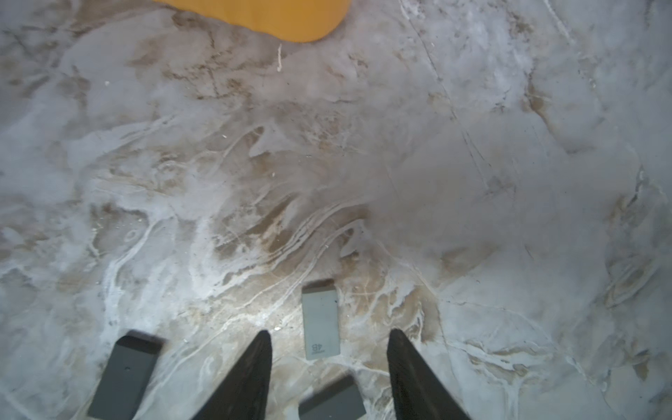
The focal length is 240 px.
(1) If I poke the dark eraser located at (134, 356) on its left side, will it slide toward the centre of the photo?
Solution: yes
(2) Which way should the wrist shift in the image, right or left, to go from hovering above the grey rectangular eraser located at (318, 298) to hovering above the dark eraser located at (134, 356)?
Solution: left
